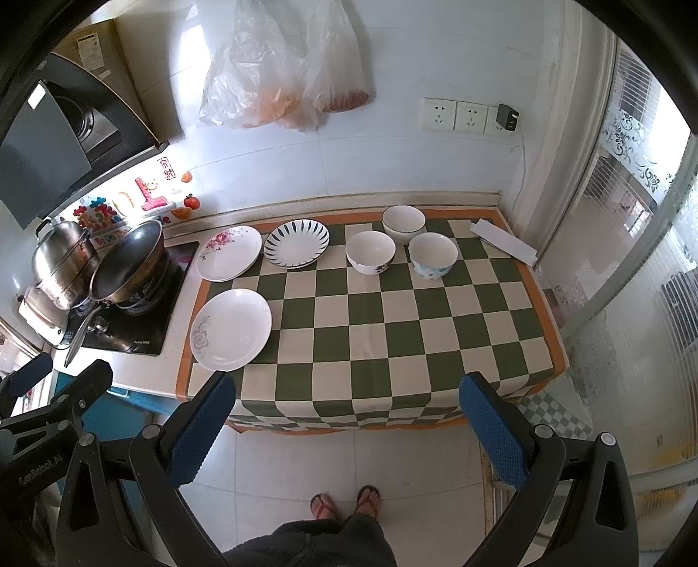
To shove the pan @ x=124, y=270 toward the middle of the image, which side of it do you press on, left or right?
left
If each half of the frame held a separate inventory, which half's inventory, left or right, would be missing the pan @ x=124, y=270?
right
